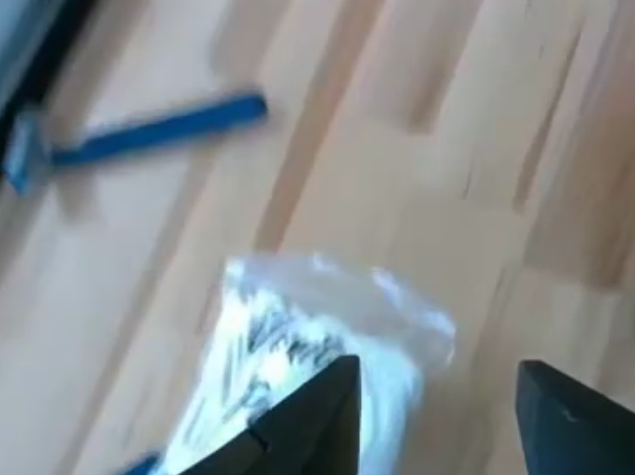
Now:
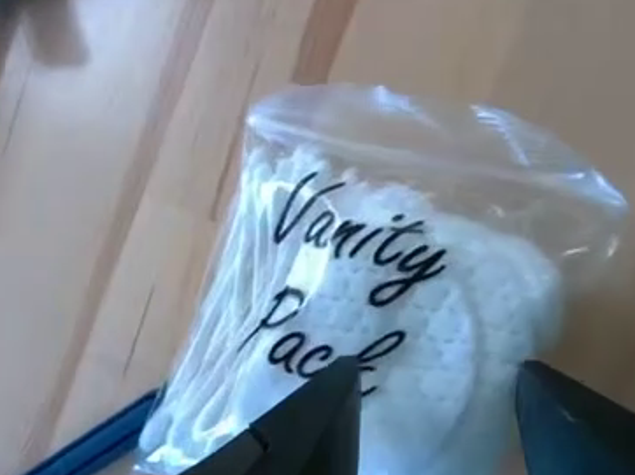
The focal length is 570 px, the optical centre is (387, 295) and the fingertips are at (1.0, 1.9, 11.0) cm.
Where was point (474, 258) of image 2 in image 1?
[373, 362]
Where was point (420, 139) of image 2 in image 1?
[340, 291]
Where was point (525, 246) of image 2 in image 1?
[401, 355]
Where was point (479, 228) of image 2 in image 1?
[375, 345]
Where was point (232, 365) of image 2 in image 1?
[217, 433]
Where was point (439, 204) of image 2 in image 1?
[350, 330]
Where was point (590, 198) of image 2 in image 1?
[437, 329]
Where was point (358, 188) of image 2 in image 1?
[301, 319]
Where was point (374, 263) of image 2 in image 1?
[314, 366]
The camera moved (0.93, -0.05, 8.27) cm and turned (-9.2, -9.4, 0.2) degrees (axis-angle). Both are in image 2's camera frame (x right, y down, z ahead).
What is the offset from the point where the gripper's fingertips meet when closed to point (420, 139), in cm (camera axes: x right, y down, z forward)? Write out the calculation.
Same point in image 1: (340, 291)
Lens distortion: small
Corrected for the turn = (340, 291) rotated by (9.2, 9.4, -0.2) degrees = (434, 198)
Disparity in y = 198 - 139 = 59 px
Pixels from centre = 198 - 295 = -97 px
Depth = (focal length · move down - pixels from centre · move ahead) / disparity = (570 · (-0.05) - (-97) · 8.27) / 59 = (-28.5 - (-802.19)) / 59 = 773.69 / 59 = 13.1 cm
Right of the camera = (x - centre x) · depth / focal length = (420 - 387) · 13.1 / 570 = 0.8 cm
Down from the camera = (y - centre y) · depth / focal length = (139 - 295) · 13.1 / 570 = -3.6 cm
From the fingertips = (right, down, depth) - fingertips = (0.8, -3.6, 13.1) - (1.0, 1.9, 11.0) = (-0.2, -5.5, 2.1) cm
Between the fingers? no
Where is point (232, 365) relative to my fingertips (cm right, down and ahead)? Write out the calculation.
Same point in image 1: (217, 433)
Lens distortion: small
Corrected for the turn = (217, 433) rotated by (9.2, 9.4, -0.2) degrees = (318, 336)
Disparity in x = 318 - 232 = 86 px
Pixels from centre = 318 - 387 = -69 px
Depth = (focal length · move right - pixels from centre · move ahead) / disparity = (570 · 0.93 - (-69) · 8.27) / 86 = (530.1 - (-570.63)) / 86 = 1100.73 / 86 = 12.8 cm
Right of the camera = (x - centre x) · depth / focal length = (232 - 387) · 12.8 / 570 = -3.5 cm
Down from the camera = (y - centre y) · depth / focal length = (365 - 295) · 12.8 / 570 = 1.6 cm
From the fingertips = (right, down, depth) - fingertips = (-3.5, 1.6, 12.8) - (1.0, 1.9, 11.0) = (-4.5, -0.3, 1.8) cm
Between the fingers? no
